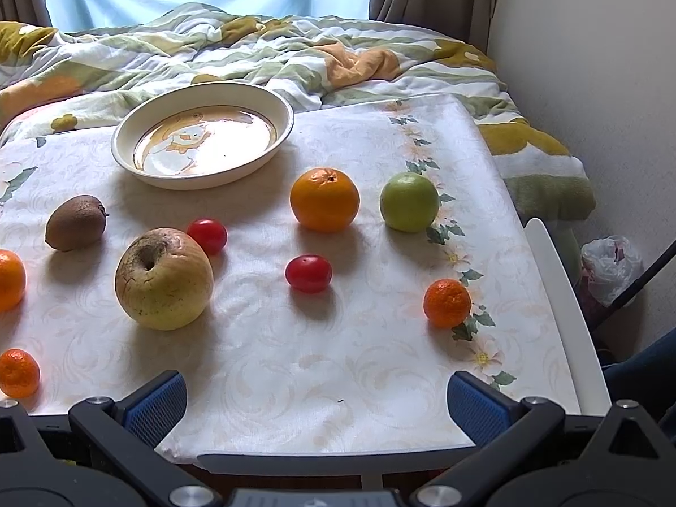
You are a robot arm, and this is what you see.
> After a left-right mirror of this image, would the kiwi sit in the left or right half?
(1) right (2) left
(1)
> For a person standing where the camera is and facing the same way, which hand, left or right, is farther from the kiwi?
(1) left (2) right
(2)
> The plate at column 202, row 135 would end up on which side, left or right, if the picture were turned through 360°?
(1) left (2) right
(1)
